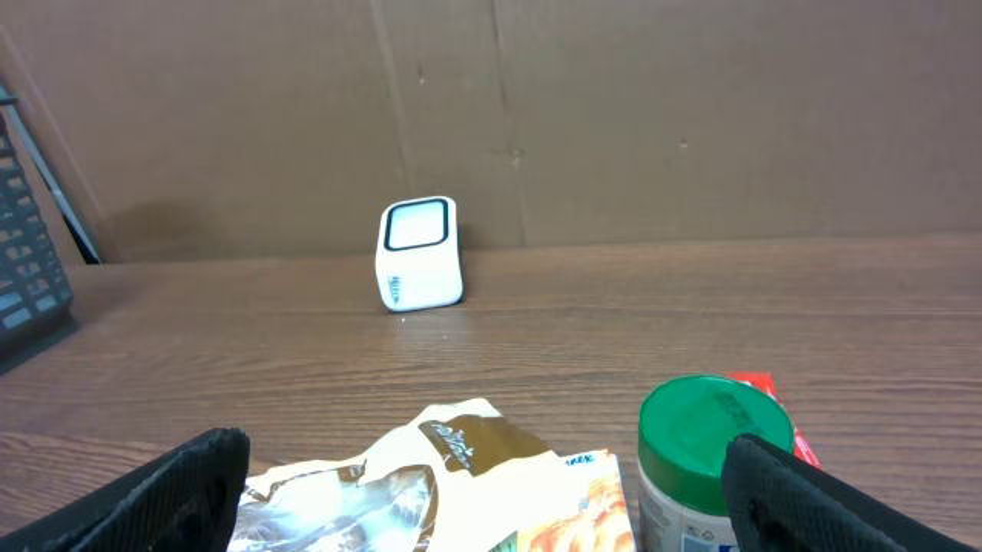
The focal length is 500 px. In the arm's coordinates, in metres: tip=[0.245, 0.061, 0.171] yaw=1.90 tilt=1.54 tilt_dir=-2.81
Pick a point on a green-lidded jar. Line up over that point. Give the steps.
Green-lidded jar: at (703, 408)
Going straight down, the gripper lands: below the picture
Offset right in the picture ≈ 0.085 m
Offset up in the picture ≈ 0.106 m
Picture right, in the arm's axes = (cos(yaw), sin(yaw)) = (cos(1.90), sin(1.90)) = (-0.323, 0.946)
Picture up, in the arm's axes = (-sin(yaw), cos(yaw)) = (-0.946, -0.323)
Move = offset right · picture right + offset up · picture up = 0.085 · (-0.323, 0.946) + 0.106 · (-0.946, -0.323) = (-0.128, 0.046) m
New position = tip + move = (0.245, 0.061) + (-0.128, 0.046) = (0.117, 0.107) m
Length of the move = √((-0.128)² + 0.046²) = 0.136 m
Already lined up (within 0.02 m)? 0.136 ≥ 0.02, so no
